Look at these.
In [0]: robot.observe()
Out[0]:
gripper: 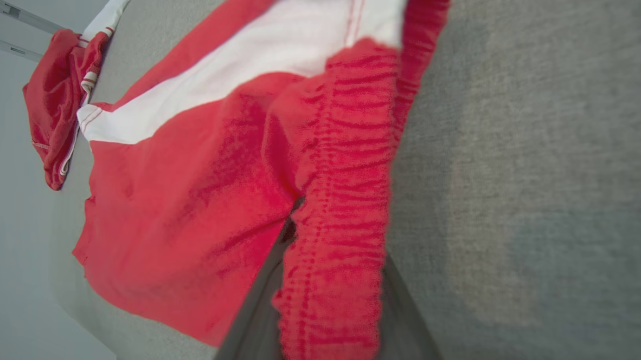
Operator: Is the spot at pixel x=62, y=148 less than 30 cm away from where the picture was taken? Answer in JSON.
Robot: {"value": false}
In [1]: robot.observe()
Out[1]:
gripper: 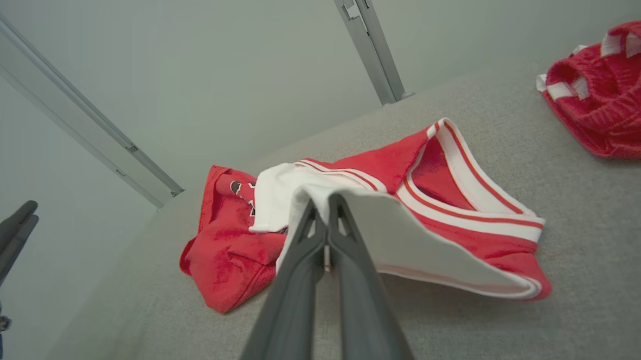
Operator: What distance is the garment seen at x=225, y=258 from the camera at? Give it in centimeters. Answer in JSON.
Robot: {"value_cm": 26.4}
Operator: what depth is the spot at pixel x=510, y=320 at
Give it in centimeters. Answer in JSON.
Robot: {"value_cm": 14.3}
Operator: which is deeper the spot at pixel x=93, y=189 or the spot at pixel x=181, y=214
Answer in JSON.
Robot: {"value": "spot at pixel x=93, y=189"}
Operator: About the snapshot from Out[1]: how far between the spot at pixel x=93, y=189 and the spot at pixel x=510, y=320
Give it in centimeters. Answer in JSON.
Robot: {"value_cm": 116.4}
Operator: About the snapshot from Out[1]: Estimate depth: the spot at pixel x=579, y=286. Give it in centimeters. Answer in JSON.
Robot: {"value_cm": 13.7}
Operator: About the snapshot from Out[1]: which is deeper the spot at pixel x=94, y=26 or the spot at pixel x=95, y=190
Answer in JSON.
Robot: {"value": "spot at pixel x=95, y=190"}
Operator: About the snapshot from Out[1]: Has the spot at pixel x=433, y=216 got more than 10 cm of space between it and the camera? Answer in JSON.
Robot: {"value": true}
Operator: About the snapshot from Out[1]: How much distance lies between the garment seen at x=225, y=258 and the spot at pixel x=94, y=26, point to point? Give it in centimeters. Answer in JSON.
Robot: {"value_cm": 90.3}
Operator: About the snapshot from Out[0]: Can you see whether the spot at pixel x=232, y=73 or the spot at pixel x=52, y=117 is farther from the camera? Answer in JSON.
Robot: {"value": "spot at pixel x=52, y=117"}
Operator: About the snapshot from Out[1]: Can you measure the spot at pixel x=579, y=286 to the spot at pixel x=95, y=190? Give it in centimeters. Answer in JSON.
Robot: {"value_cm": 119.4}
